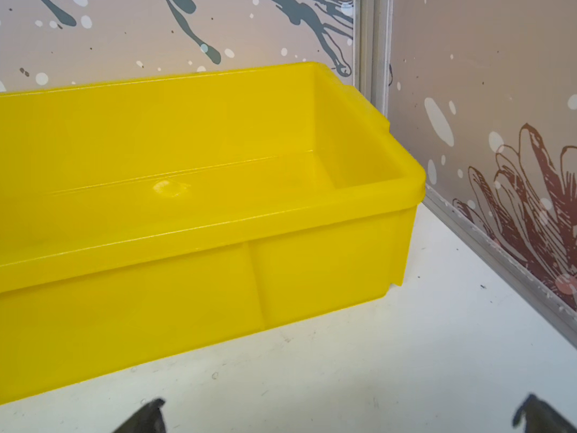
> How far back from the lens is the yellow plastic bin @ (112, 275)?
19.6 cm
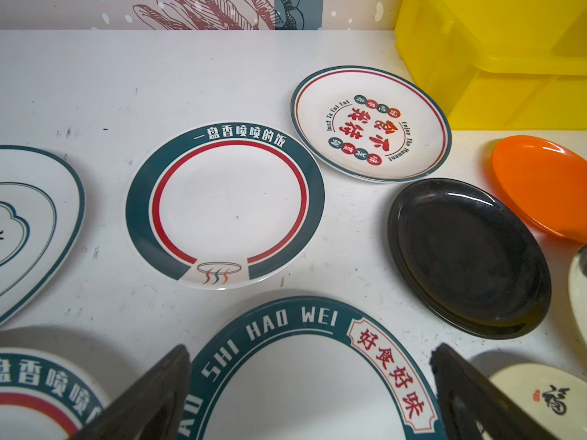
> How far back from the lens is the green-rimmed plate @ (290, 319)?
19.0 cm
